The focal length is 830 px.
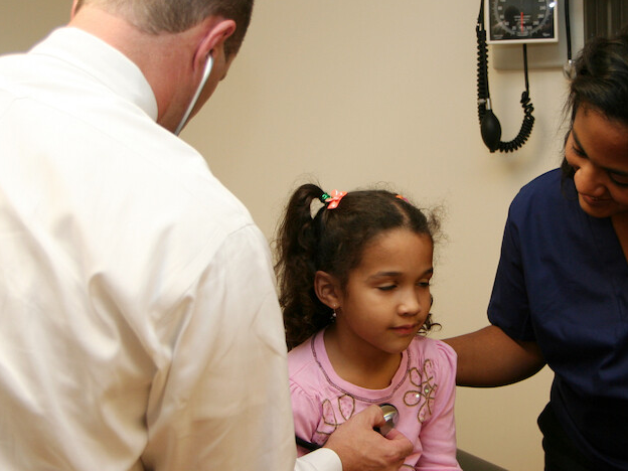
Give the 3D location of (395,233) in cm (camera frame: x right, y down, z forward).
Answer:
(12, 0, 127)

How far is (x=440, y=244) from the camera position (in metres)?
2.16

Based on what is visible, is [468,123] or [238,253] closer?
[238,253]

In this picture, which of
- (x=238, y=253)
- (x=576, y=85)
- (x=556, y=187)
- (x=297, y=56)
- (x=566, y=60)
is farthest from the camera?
(x=297, y=56)

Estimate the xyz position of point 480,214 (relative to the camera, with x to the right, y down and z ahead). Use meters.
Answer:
(0.43, -0.05, 2.11)

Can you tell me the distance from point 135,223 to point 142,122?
0.12 m

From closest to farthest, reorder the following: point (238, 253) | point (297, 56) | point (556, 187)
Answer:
point (238, 253) < point (556, 187) < point (297, 56)

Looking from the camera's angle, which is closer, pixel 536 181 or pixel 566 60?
pixel 536 181

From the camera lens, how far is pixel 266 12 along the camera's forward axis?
2432 mm

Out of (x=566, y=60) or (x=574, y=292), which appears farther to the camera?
(x=566, y=60)

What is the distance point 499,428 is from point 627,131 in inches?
50.7

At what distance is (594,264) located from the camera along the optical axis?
129 cm

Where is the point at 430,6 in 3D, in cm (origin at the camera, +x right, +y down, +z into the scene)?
(30, -59, 211)

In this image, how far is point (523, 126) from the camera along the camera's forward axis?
1.96 m

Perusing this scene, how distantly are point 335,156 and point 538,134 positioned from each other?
0.62 meters

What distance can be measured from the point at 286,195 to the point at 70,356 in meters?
1.75

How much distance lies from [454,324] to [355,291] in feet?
3.28

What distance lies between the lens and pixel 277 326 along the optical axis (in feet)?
2.81

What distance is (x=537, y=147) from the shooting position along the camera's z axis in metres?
1.99

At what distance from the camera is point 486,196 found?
2.09m

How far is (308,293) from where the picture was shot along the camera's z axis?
1.36 meters

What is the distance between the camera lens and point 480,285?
7.03 ft

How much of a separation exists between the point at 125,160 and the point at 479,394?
1.59 meters
